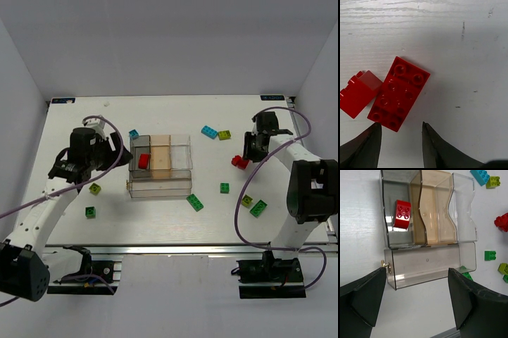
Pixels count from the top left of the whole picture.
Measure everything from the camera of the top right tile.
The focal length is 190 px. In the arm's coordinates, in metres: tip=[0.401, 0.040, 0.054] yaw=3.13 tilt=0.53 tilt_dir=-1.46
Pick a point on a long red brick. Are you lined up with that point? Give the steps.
Long red brick: at (399, 94)
Spot straight below the gripper: (404, 116)
Error right in the picture ≈ -0.004 m
Error up in the picture ≈ 0.020 m
Picture right, in the arm's axes = (cos(yaw), sin(yaw)) = (cos(3.13), sin(3.13)) = (-1.000, 0.012)
Picture up, in the arm's axes = (-sin(yaw), cos(yaw)) = (-0.012, -1.000)
Move = error right × picture right + error up × picture up = -0.004 × (-1.000, 0.012) + 0.020 × (-0.012, -1.000) = (0.004, -0.020) m
New position = tip + move = (0.401, 0.040) + (0.004, -0.020) = (0.405, 0.020) m
Length of the move = √(0.004² + (-0.020)²) = 0.02040 m
Lined up (within 0.02 m)? 0.02040 ≥ 0.02, so no
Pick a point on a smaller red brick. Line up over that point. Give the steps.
Smaller red brick: at (356, 95)
Spot straight below the gripper: (404, 116)
Error right in the picture ≈ -0.037 m
Error up in the picture ≈ 0.023 m
Picture right, in the arm's axes = (cos(yaw), sin(yaw)) = (cos(3.13), sin(3.13)) = (-1.000, 0.012)
Picture up, in the arm's axes = (-sin(yaw), cos(yaw)) = (-0.012, -1.000)
Move = error right × picture right + error up × picture up = -0.037 × (-1.000, 0.012) + 0.023 × (-0.012, -1.000) = (0.037, -0.023) m
New position = tip + move = (0.401, 0.040) + (0.037, -0.023) = (0.438, 0.017) m
Length of the move = √(0.037² + (-0.023)²) = 0.044 m
Lined up before moving (within 0.02 m)? 0.044 ≥ 0.02, so no
